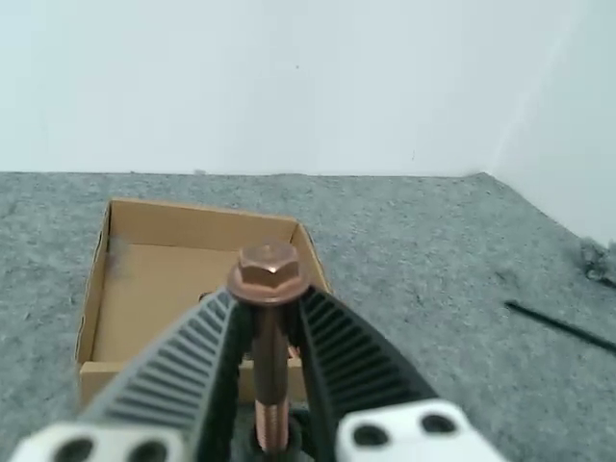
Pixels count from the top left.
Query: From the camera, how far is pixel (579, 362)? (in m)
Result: 0.399 metres.
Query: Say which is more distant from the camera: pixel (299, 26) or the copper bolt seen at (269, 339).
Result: Pixel (299, 26).
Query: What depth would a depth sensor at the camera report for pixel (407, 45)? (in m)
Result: 0.516 metres.
